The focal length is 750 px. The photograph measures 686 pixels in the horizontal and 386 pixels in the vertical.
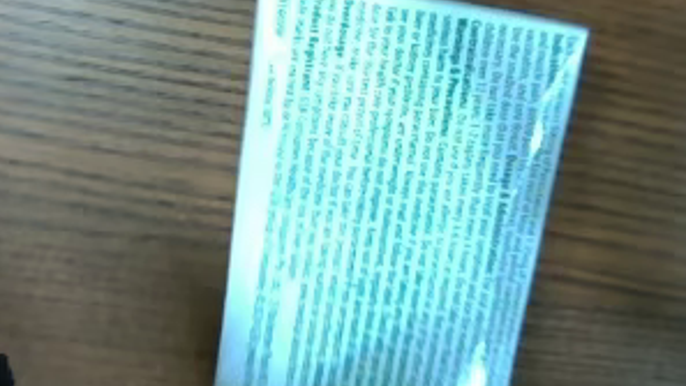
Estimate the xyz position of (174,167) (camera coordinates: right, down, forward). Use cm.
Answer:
(-3.2, -0.5, 14.7)

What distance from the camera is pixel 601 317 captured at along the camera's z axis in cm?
15.3

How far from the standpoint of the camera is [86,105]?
0.14 meters

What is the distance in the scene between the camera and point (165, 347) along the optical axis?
15.5 cm

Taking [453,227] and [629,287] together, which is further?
[629,287]

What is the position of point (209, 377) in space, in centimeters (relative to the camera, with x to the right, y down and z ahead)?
(-2.7, 3.7, 15.7)

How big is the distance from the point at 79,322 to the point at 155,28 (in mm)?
60

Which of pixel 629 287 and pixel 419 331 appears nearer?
pixel 419 331

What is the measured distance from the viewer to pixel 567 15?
13.9cm

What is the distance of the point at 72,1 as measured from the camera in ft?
0.46

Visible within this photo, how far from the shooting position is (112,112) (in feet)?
0.47

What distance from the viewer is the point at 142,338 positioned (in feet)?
0.51

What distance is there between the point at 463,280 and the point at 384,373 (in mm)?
21

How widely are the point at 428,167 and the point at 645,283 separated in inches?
2.40

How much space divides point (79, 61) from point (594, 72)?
0.10 metres

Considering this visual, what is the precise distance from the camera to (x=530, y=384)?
0.16 meters

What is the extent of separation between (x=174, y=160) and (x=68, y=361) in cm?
4.7

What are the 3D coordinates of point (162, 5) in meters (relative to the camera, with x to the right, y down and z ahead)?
(-0.034, -0.035, 0.140)

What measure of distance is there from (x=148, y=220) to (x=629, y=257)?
0.315 ft

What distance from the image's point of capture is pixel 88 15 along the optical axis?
0.14m
